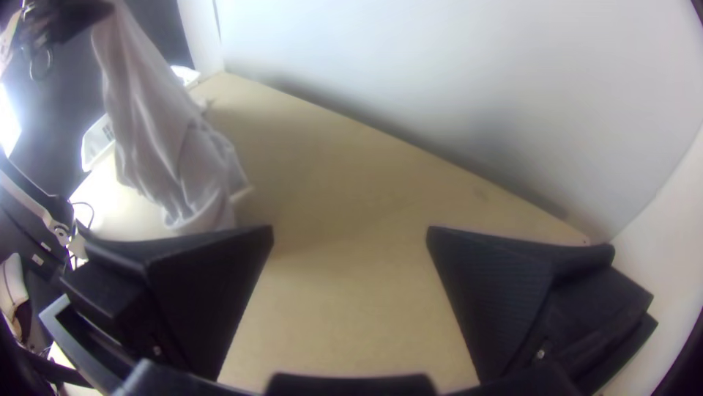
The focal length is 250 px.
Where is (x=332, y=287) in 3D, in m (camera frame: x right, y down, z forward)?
(-0.028, 0.171, 0.330)

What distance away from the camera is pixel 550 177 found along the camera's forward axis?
1.784 ft

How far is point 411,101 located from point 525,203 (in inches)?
16.51

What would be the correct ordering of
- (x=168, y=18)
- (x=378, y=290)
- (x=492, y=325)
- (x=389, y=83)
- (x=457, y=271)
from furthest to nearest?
(x=168, y=18)
(x=389, y=83)
(x=378, y=290)
(x=457, y=271)
(x=492, y=325)

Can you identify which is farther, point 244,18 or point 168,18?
point 168,18

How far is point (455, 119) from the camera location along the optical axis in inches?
25.11

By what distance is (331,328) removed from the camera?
0.29 m

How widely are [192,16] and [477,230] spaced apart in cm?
169.1

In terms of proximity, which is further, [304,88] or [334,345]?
[304,88]

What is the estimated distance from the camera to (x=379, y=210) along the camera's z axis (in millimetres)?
417

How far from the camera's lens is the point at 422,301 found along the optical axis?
0.32 meters

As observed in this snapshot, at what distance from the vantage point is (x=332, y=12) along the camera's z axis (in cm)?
63.0

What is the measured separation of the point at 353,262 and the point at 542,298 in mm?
339

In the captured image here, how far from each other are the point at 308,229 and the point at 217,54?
1.26 metres

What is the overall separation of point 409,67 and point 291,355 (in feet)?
2.21

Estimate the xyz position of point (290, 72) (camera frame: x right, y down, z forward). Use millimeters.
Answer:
(-240, -373, 909)

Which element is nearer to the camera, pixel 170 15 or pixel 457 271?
pixel 457 271

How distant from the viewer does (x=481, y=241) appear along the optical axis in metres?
0.07

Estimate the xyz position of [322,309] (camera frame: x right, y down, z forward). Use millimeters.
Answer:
(-41, 195, 309)

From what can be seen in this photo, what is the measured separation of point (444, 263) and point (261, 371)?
320 mm

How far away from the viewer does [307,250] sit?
368 mm

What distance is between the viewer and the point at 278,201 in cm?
42.6

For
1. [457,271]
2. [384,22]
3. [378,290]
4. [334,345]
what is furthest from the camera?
[384,22]
